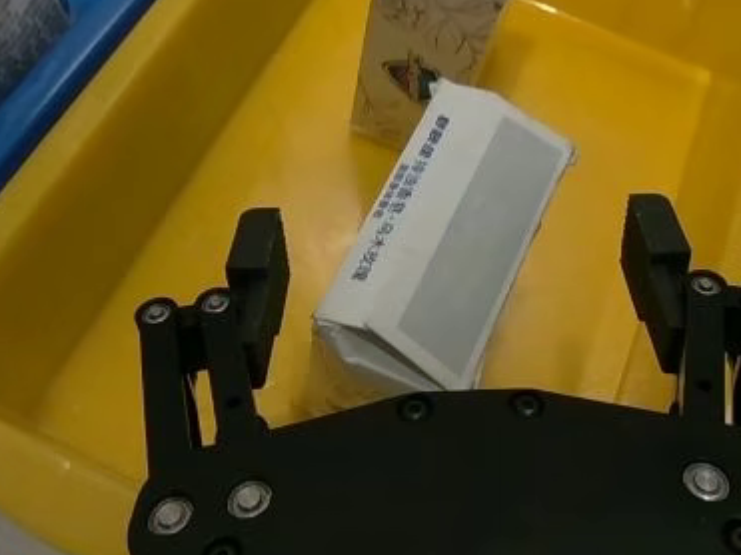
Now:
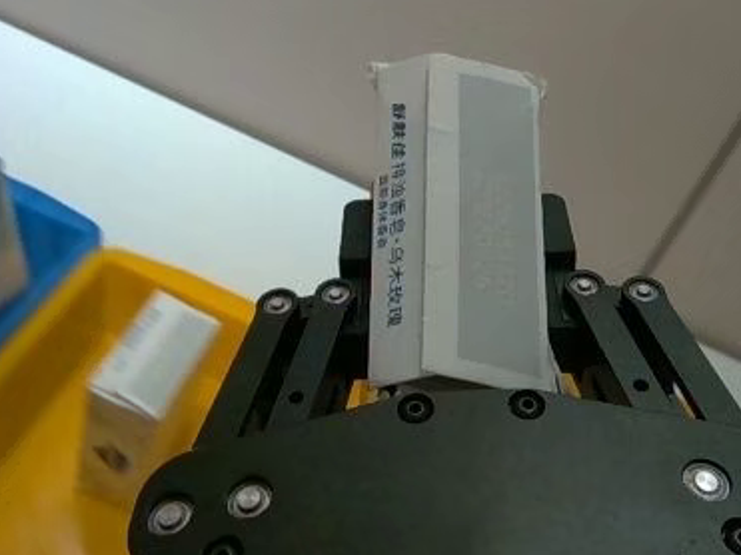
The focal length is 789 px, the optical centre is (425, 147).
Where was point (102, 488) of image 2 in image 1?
[388, 133]
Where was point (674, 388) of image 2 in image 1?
on the gripper
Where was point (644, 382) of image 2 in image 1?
on the gripper
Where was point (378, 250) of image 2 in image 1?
moved
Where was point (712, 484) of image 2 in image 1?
on the gripper
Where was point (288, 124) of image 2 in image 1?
out of view
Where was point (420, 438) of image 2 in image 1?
on the gripper
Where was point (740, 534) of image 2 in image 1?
on the gripper
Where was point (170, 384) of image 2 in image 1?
out of view
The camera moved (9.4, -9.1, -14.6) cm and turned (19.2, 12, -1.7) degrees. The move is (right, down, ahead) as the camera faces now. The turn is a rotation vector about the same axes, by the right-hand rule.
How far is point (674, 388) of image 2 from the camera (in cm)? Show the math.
Same point in image 1: it moves with the camera, so can't triangulate
Estimated depth ≈ 13.9 cm
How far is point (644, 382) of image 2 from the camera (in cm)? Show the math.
Same point in image 1: it moves with the camera, so can't triangulate
Estimated depth ≈ 13.6 cm
